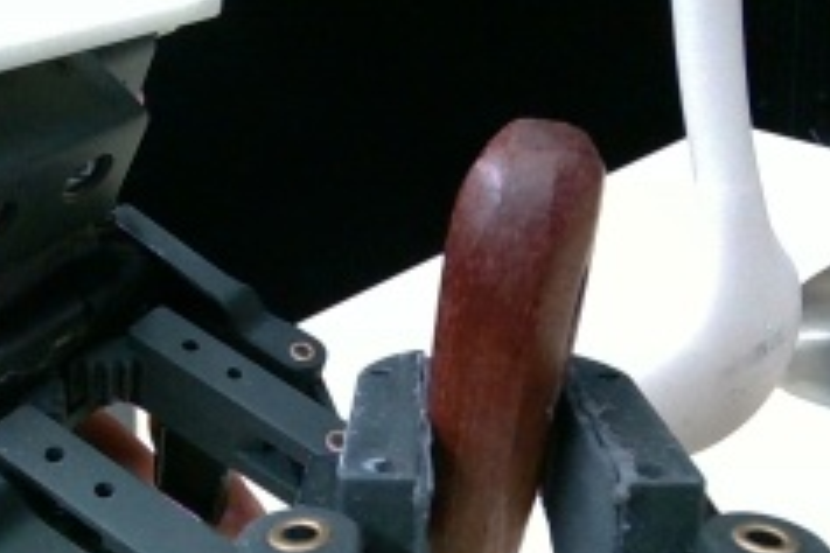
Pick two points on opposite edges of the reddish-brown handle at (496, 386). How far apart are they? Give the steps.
Real span ≈ 1.4 cm
Edges: (433, 374), (554, 398)
Span in the image = √((554 - 433)² + (398 - 374)²) = 123 px
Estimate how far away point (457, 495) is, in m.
0.09
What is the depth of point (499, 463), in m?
0.09
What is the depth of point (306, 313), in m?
1.20
